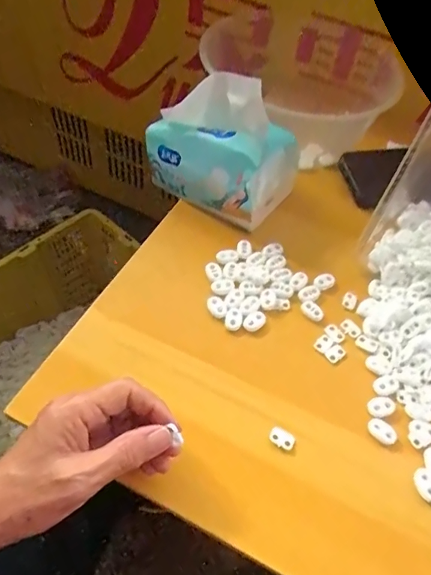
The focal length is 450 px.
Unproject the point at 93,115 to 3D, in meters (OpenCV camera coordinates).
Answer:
(-0.252, -0.354, 0.936)

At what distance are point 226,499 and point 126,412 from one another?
10.0 cm

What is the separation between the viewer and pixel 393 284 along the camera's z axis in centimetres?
43.6

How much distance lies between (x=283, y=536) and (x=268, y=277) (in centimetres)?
21.8

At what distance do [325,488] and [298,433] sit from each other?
0.04 metres

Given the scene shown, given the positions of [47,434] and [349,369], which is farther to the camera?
[349,369]

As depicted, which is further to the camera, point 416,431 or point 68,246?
point 68,246

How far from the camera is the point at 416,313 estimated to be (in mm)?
420

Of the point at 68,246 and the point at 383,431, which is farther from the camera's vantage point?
the point at 68,246

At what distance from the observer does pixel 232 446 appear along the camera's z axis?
1.135ft

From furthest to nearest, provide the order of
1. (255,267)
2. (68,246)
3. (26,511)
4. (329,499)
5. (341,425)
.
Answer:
(68,246) → (255,267) → (341,425) → (329,499) → (26,511)

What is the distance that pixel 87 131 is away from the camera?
972 millimetres

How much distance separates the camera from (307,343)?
40.6 centimetres

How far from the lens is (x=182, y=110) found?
18.43 inches

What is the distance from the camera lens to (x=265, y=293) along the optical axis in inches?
16.80

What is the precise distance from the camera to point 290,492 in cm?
33.3

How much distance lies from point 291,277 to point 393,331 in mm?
105

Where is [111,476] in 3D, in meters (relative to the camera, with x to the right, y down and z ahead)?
(-0.064, 0.116, 0.280)

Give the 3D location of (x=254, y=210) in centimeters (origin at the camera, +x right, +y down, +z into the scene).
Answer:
(4.0, -7.7, 46.0)

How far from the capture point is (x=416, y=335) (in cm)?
41.0

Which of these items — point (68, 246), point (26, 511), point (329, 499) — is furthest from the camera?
point (68, 246)

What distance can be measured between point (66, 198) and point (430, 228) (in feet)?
2.97

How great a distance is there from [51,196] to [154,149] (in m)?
0.72
